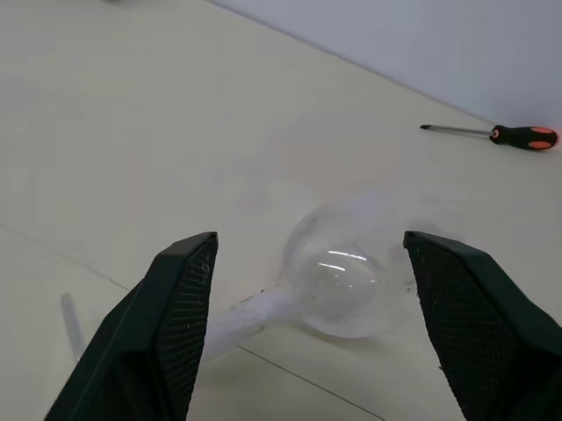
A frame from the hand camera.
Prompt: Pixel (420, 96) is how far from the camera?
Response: 0.468 m

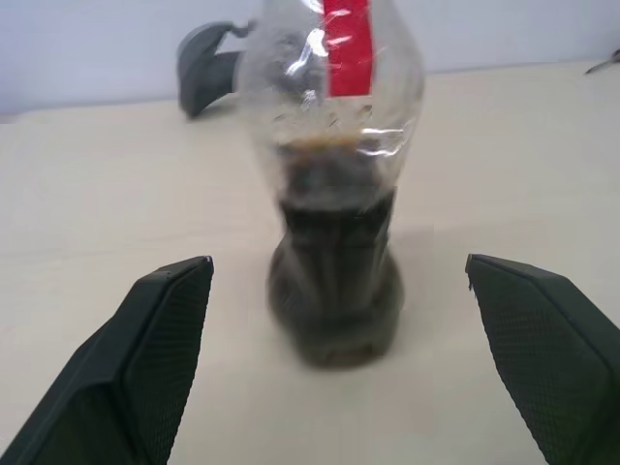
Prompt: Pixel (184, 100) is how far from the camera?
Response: 0.437 m

